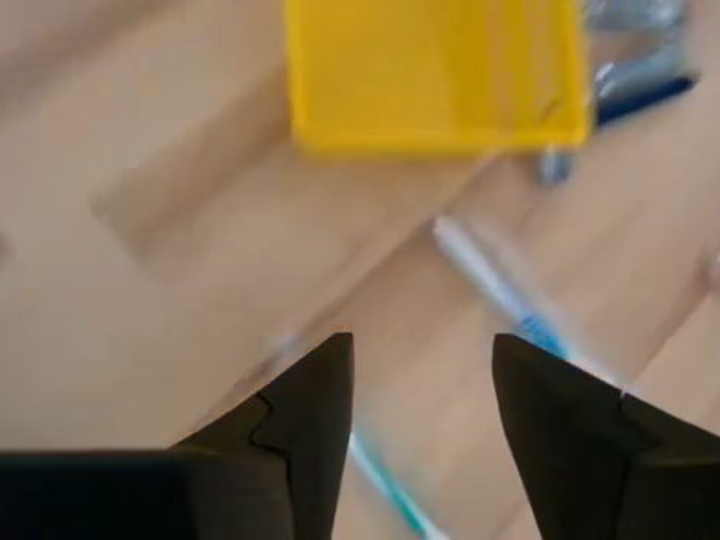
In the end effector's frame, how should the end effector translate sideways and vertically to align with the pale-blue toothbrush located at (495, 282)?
4.1 centimeters right, 2.4 centimeters down.
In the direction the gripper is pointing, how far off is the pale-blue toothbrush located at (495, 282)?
11.0 centimeters.
